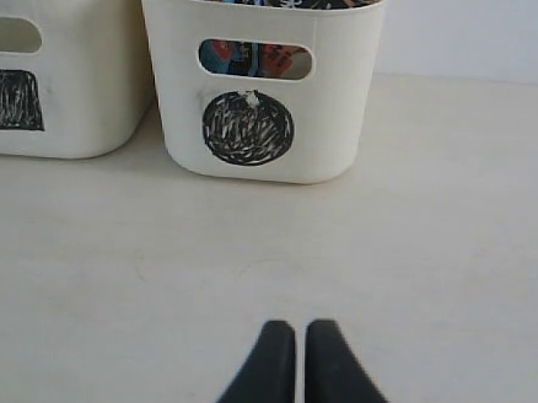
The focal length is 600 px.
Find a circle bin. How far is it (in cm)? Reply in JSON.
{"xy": [316, 112], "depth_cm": 43.1}
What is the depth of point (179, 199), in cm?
45.3
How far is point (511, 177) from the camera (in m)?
0.505
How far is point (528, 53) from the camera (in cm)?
63.5
